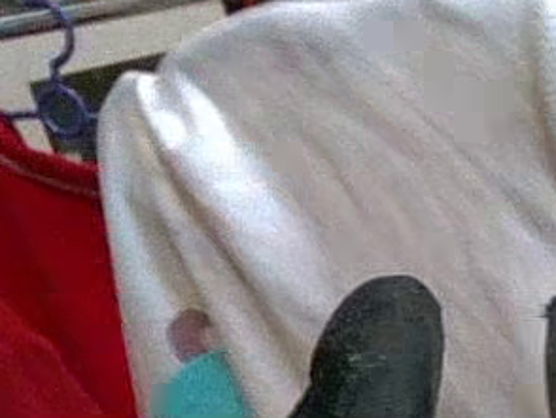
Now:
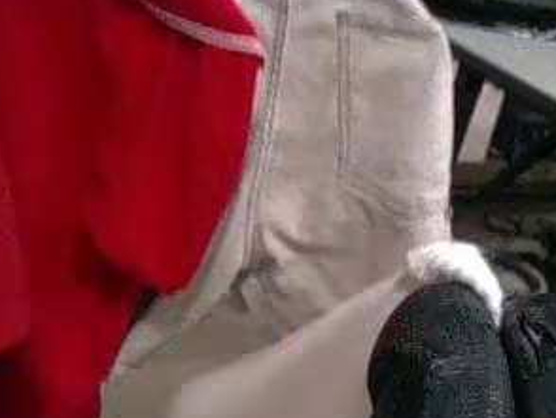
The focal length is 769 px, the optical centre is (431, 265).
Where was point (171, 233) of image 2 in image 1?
hidden
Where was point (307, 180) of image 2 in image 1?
hidden
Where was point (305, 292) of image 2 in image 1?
hidden
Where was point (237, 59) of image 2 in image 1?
hidden
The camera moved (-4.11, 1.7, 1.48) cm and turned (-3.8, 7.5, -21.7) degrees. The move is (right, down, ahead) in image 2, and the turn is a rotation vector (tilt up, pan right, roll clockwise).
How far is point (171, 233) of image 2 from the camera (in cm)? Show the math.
In image 1: hidden, so can't triangulate
Depth ≈ 61.3 cm
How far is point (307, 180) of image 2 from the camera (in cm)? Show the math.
In image 1: hidden, so can't triangulate
Depth ≈ 65.5 cm
